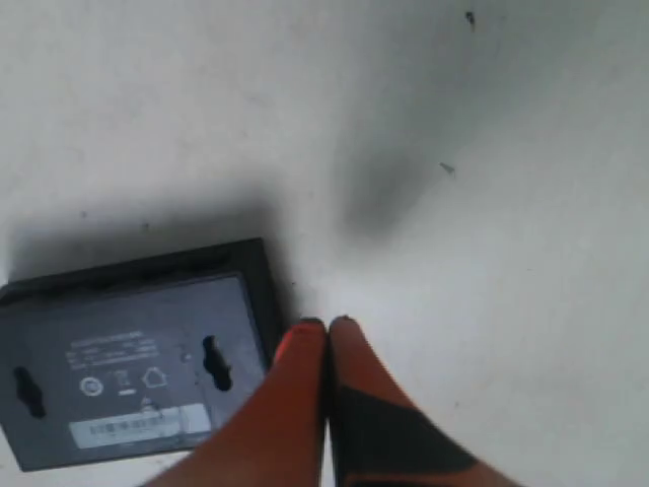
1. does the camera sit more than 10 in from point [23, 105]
No.
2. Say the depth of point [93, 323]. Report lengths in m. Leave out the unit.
0.131
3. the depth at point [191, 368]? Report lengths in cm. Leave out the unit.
13.4
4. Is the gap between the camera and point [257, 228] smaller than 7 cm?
No.
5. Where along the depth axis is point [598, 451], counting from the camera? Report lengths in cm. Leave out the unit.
16.0
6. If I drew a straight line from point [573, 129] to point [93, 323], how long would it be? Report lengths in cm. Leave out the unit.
13.4
